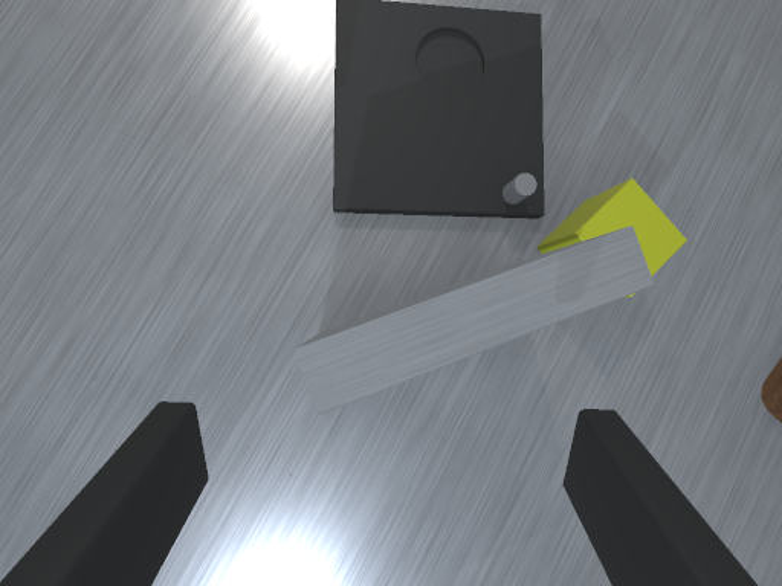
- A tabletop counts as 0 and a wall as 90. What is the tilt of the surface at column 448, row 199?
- ~0°
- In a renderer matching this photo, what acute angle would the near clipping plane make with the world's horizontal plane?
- ~7°
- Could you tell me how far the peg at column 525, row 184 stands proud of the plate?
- ~1.6 cm
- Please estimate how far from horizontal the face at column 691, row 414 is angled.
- ~0°
